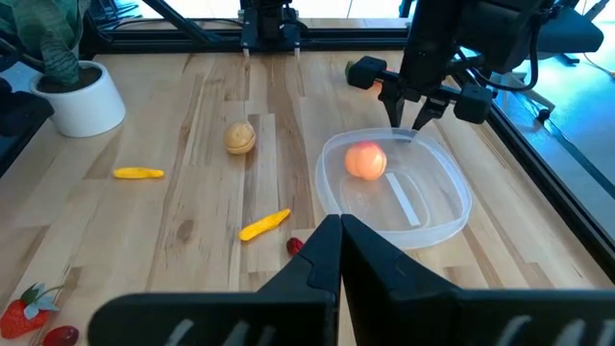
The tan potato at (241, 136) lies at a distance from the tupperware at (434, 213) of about 11 inches.
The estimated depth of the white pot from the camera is 16 inches.
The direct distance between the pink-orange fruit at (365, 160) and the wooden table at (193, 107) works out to 12 inches.
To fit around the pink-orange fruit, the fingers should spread 2 inches.
